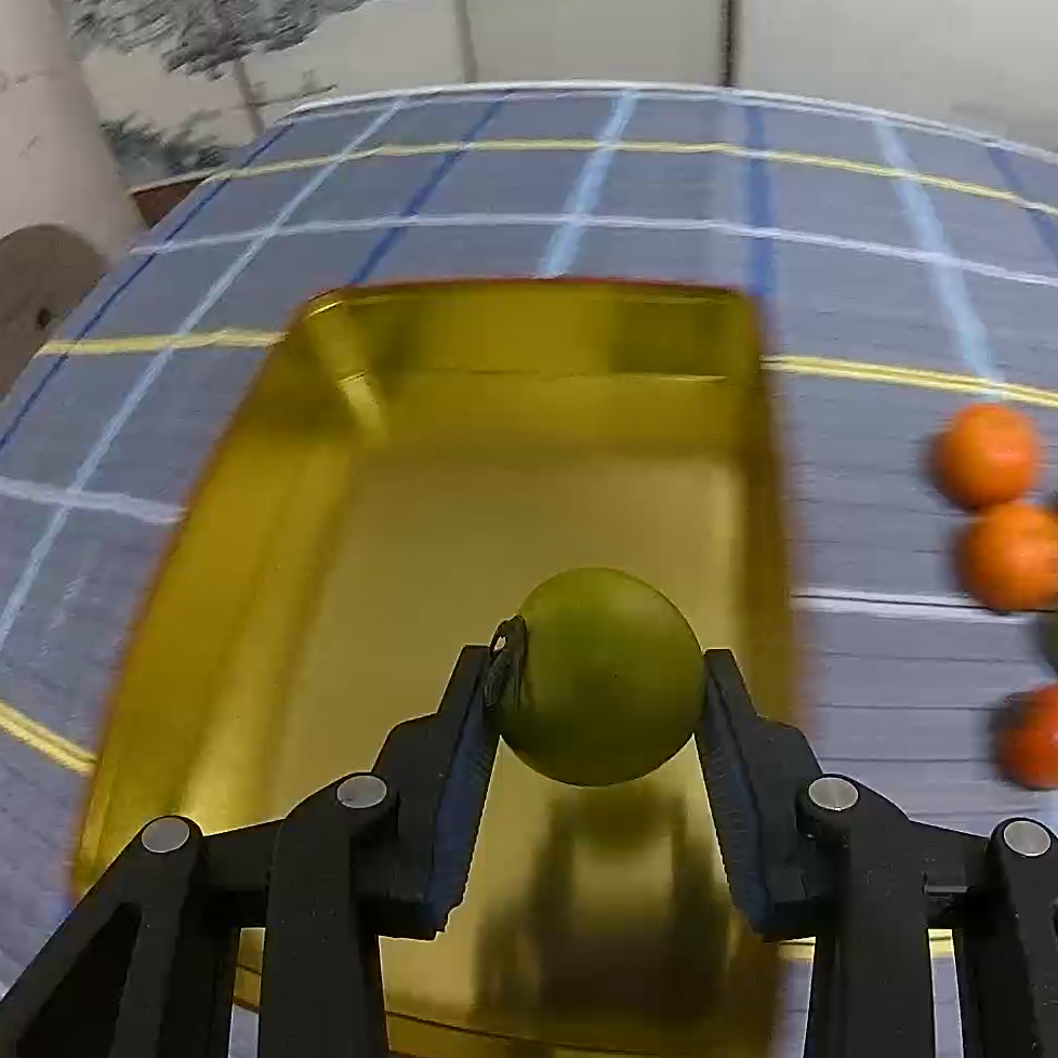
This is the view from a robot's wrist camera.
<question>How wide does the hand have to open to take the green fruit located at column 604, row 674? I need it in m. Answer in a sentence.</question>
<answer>The real width of the green fruit located at column 604, row 674 is roughly 0.035 meters.</answer>
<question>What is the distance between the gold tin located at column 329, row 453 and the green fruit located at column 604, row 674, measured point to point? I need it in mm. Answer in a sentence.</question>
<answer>The distance of the gold tin located at column 329, row 453 from the green fruit located at column 604, row 674 is about 186 millimeters.</answer>
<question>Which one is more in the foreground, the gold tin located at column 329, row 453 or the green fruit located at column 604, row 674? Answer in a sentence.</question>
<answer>Of the two, the gold tin located at column 329, row 453 and the green fruit located at column 604, row 674, the one nearest the camera is the green fruit.</answer>
